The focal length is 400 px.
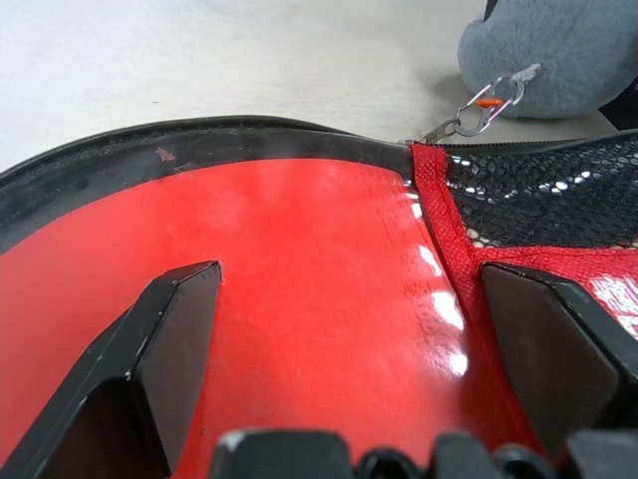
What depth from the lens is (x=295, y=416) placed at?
0.294ft

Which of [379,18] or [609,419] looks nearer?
[609,419]

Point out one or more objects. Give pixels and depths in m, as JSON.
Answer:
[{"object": "table tennis paddle", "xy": [299, 289], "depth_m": 0.108}]

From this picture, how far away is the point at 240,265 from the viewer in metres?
0.111

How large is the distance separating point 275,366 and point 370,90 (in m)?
0.161

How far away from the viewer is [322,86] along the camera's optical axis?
0.214 m

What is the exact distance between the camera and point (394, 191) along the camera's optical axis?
0.126 m

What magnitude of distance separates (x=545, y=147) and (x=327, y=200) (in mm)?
76

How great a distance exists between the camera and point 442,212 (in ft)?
0.393

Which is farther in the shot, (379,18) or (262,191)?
(379,18)

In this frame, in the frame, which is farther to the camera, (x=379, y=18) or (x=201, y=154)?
(x=379, y=18)

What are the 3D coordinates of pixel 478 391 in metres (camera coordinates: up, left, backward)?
(-0.035, -0.037, -0.092)

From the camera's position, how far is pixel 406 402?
0.091 metres

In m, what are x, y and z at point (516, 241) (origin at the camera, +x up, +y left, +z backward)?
(0.000, -0.057, -0.114)

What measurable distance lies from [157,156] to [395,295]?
0.300 ft

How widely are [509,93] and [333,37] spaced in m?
0.131

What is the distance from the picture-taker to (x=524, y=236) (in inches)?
4.57

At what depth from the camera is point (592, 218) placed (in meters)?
0.121
